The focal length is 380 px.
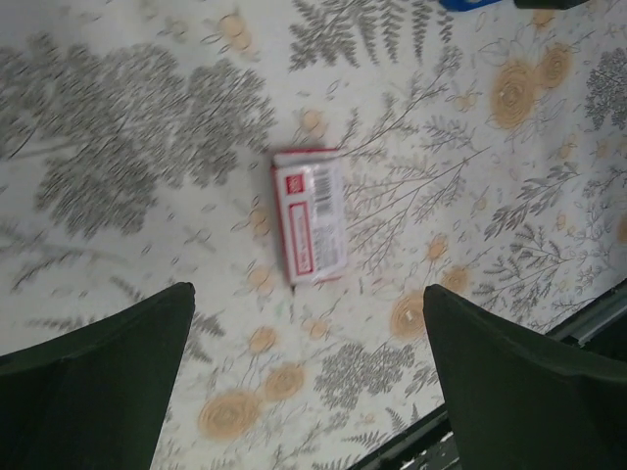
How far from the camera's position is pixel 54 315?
7.40 inches

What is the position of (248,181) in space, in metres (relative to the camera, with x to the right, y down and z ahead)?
(-0.037, -0.032, 0.207)

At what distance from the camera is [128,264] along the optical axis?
7.68 inches

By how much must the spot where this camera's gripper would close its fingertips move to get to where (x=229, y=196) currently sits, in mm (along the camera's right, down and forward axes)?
(-43, -42, 56)

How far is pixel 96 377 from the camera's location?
0.083 m

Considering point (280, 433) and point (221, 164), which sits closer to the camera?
point (221, 164)

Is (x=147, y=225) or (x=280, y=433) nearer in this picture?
(x=147, y=225)

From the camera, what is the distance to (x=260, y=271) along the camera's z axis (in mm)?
226

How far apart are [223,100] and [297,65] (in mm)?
43

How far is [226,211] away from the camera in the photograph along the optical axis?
0.207 meters

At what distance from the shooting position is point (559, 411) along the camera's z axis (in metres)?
0.067

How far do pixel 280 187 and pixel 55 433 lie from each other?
0.480 feet

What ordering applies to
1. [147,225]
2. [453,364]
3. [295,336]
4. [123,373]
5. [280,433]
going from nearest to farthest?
[123,373] < [453,364] < [147,225] < [295,336] < [280,433]

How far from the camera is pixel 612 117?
1.023 feet

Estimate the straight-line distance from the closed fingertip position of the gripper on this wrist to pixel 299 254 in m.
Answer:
0.066

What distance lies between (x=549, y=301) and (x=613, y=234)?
0.093 m

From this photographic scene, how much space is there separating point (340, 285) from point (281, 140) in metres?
0.102

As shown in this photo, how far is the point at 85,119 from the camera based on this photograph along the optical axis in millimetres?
169

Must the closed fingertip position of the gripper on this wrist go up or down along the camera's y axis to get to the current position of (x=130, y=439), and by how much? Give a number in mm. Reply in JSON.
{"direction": "down", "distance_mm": 33}

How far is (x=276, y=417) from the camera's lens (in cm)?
26.5

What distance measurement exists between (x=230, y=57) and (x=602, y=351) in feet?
1.536

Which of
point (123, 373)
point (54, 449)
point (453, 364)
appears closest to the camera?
point (54, 449)

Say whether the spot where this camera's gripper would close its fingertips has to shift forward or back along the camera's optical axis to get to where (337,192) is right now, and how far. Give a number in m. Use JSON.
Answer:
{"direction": "forward", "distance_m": 0.063}

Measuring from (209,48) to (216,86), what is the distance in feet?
0.056

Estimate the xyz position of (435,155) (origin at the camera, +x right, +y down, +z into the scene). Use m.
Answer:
(0.079, -0.056, 0.251)

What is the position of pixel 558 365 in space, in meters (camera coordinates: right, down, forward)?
(0.045, 0.023, 0.070)

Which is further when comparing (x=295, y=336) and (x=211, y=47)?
(x=295, y=336)
